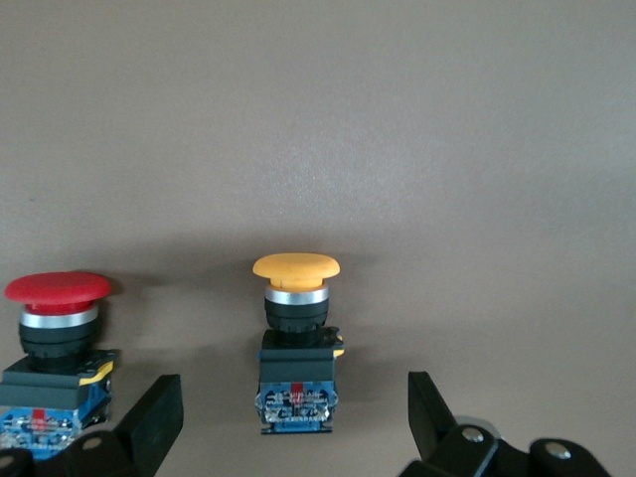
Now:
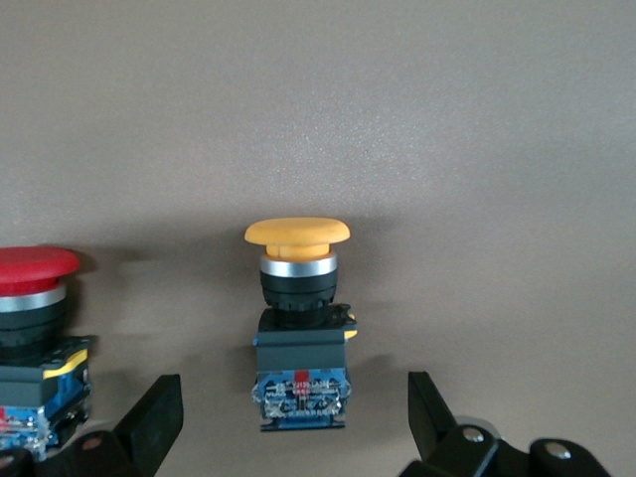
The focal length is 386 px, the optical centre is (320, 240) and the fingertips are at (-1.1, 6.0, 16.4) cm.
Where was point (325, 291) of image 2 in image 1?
[318, 317]
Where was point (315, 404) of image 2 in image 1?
[307, 412]
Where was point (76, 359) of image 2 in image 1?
[104, 369]
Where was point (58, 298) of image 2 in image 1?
[92, 317]
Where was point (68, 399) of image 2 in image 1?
[95, 405]
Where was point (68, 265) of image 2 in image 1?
[101, 290]
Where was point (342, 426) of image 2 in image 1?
[330, 431]
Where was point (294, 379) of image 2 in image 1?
[290, 390]
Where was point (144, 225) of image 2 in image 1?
[165, 255]
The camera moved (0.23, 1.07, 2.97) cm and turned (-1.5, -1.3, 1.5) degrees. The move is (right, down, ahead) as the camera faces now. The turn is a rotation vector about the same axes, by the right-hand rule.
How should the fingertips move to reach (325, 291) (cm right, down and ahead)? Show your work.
Same point in image 1: (318, 317)
Lens distortion: small, but the parallax is too slight for a reliable depth
Depth: about 14.5 cm
Right of the camera = (x - centre x) * depth / focal length = (325 - 320) * 14.5 / 386 = 0.2 cm
Down from the camera = (y - centre y) * depth / focal length = (291 - 240) * 14.5 / 386 = 1.9 cm
From the fingertips = (right, down, depth) - fingertips = (0.2, 1.9, 14.5) - (-1.1, 6.0, 16.4) = (1.3, -4.1, -1.9) cm
Between the fingers? no
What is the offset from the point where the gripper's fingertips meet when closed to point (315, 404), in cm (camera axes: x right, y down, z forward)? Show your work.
Same point in image 1: (307, 412)
Lens distortion: small
Corrected for the turn = (307, 412) rotated by (1.5, 1.3, -1.5) degrees = (320, 400)
Parallax in x = 320 - 315 = 5 px, too small to triangulate
Depth: about 14.5 cm
Right of the camera = (x - centre x) * depth / focal length = (315 - 320) * 14.5 / 386 = -0.2 cm
Down from the camera = (y - centre y) * depth / focal length = (404 - 240) * 14.5 / 386 = 6.2 cm
From the fingertips = (right, down, depth) - fingertips = (-0.2, 6.2, 14.5) - (-1.1, 6.0, 16.4) = (0.9, 0.2, -1.9) cm
Between the fingers? yes
